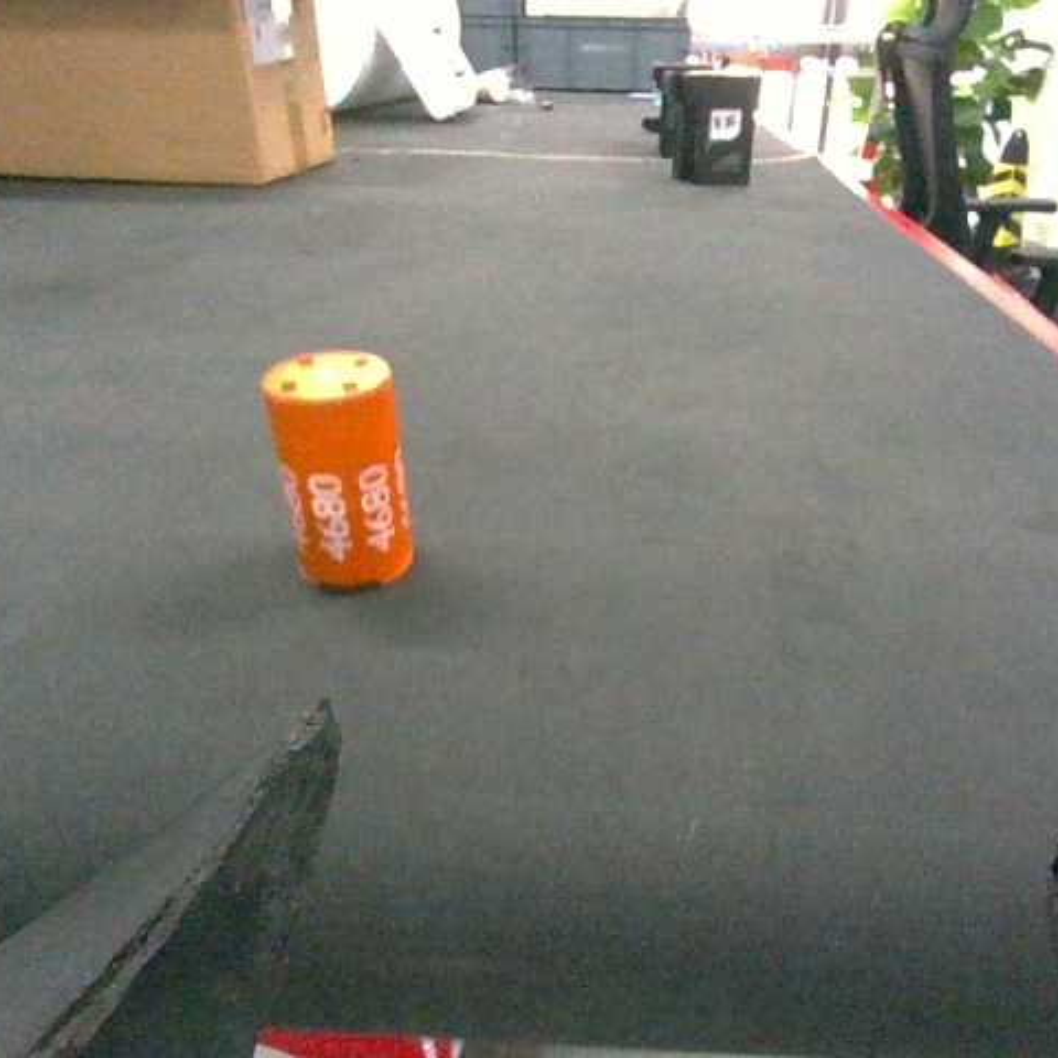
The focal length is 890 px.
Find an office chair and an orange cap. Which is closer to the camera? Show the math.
Office chair: at (931, 133), depth ≈ 175.1 cm
Orange cap: at (340, 468), depth ≈ 30.9 cm
Compare the depths: 30.9 < 175.1
Closer: orange cap
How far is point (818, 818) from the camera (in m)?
0.256
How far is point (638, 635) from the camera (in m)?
0.319
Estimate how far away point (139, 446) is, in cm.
45.0
